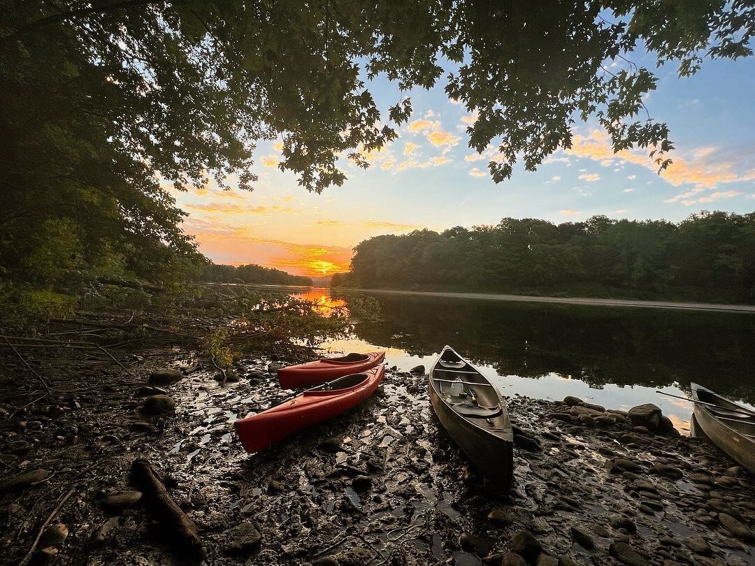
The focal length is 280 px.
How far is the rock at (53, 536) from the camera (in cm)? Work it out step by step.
Endpoints: (41, 536), (67, 535)
Physical span ~ 30.1 cm
Apparent span = sqrt((67 - 41)**2 + (536 - 535)**2) = 26 px
Depth = focal length * physical span / apparent span = 280 * 30.1 / 26 = 324.2 cm
